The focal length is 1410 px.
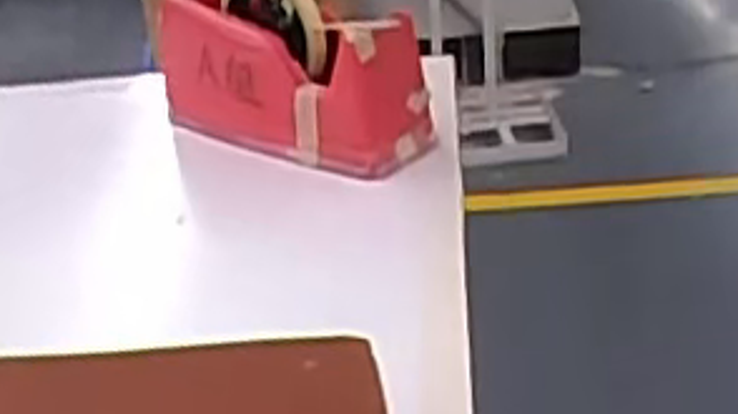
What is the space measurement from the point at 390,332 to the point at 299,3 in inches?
11.60

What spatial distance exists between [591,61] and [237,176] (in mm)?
1852

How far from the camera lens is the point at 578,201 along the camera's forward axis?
2.37 metres

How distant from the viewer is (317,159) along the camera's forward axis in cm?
89.5

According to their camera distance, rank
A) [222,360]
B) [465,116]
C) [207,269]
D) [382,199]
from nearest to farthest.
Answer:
[222,360], [382,199], [207,269], [465,116]

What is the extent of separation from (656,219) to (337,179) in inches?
56.59

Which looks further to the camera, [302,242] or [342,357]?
[302,242]

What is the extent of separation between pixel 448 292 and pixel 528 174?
1.40m

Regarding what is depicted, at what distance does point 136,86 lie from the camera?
1026mm

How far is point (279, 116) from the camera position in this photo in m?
0.90

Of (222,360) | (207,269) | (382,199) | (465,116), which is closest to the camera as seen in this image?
(222,360)

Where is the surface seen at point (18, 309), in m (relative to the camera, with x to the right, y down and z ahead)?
(-0.264, 0.077, 1.051)

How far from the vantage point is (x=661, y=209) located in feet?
7.47

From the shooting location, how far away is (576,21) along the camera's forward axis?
104.65 inches

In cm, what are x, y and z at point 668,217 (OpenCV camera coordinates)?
(46.7, 1.7, 222.3)

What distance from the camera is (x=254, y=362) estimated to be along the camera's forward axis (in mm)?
542

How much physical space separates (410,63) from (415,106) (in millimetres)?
32

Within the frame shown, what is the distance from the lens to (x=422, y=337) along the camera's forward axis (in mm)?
1074

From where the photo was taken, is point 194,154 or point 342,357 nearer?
point 342,357

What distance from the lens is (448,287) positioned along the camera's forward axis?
1.02 m

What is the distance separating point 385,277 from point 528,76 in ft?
5.69

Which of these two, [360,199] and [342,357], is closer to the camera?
[342,357]

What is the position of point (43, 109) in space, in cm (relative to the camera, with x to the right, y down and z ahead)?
(-22.6, -6.8, 97.5)
